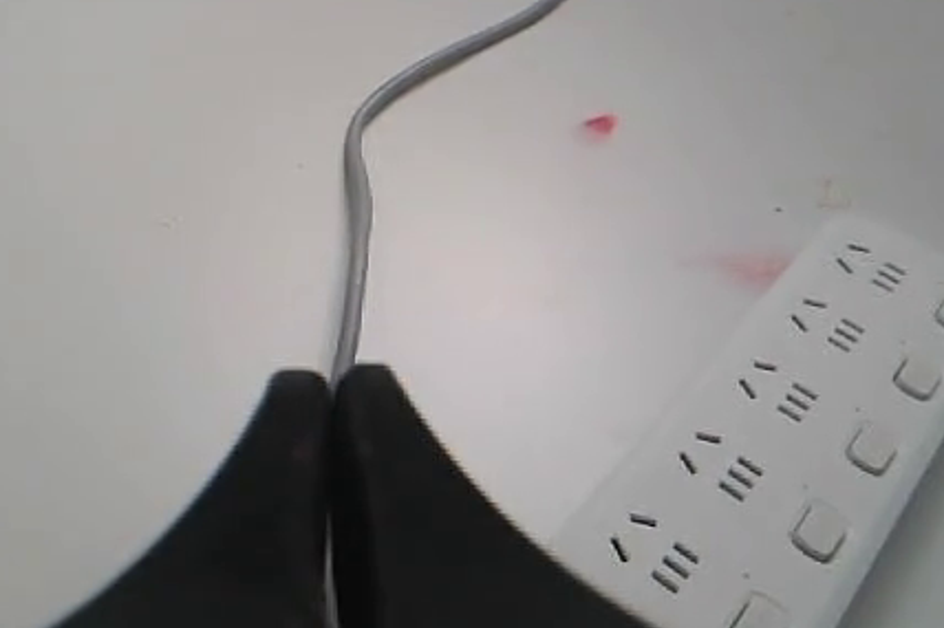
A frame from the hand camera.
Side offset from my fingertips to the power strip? right by 15.3 cm
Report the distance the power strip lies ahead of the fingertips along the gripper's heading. about 18.7 cm
